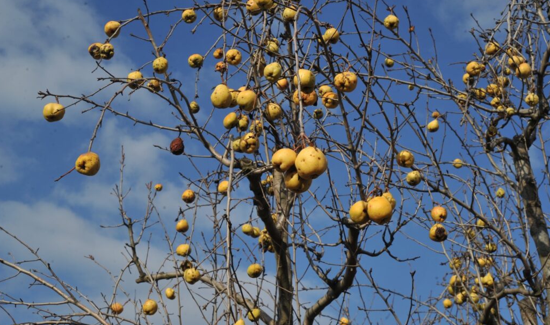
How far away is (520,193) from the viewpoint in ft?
20.8

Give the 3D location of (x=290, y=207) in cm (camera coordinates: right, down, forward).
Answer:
(16, 45, 497)

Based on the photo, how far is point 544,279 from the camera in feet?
18.6

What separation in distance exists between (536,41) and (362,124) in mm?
5156

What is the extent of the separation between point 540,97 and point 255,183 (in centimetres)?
406

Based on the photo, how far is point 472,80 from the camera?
6.56 m

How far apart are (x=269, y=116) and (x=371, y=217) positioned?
1123 mm

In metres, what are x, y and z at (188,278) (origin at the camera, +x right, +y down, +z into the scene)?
(-0.83, 1.11, 4.66)

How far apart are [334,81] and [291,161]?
868mm

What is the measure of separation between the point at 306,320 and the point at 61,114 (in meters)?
2.85

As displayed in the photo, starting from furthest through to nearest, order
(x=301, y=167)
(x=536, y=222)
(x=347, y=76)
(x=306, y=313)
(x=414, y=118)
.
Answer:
(x=536, y=222)
(x=306, y=313)
(x=414, y=118)
(x=347, y=76)
(x=301, y=167)

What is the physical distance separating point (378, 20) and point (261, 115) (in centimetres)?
284

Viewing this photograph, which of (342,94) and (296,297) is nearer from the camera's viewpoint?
(342,94)

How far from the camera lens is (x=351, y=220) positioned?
3349 millimetres

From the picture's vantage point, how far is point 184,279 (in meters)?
4.26

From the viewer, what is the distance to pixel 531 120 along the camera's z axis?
636 centimetres

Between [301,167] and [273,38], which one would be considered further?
[273,38]

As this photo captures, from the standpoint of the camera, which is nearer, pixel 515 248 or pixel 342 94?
pixel 342 94

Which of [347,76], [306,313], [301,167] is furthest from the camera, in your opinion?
[306,313]

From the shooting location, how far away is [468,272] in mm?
6468

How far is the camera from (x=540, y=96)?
599 cm

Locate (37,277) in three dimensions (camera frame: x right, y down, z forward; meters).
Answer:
(-2.02, 0.98, 4.15)

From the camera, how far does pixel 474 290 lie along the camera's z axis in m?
6.63
